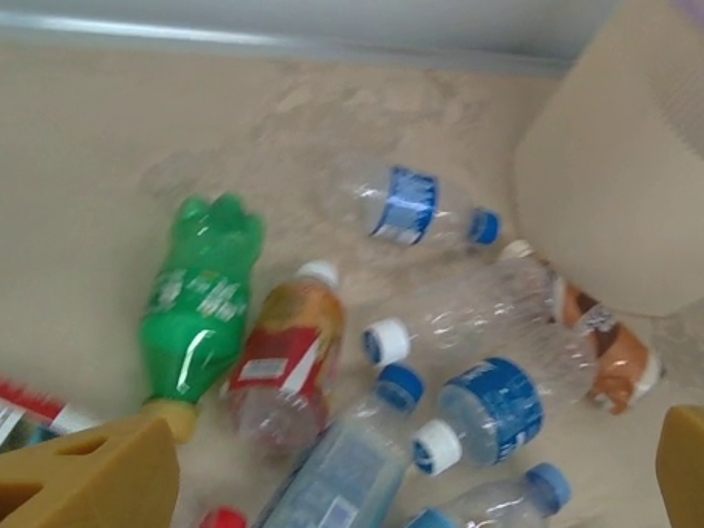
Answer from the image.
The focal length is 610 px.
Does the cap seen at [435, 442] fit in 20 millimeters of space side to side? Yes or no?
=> No.
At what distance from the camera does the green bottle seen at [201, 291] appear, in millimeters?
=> 358 millimeters.
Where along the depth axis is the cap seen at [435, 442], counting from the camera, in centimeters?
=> 38.3 centimeters.
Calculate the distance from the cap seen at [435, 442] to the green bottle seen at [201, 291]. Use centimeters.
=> 17.3 centimeters.
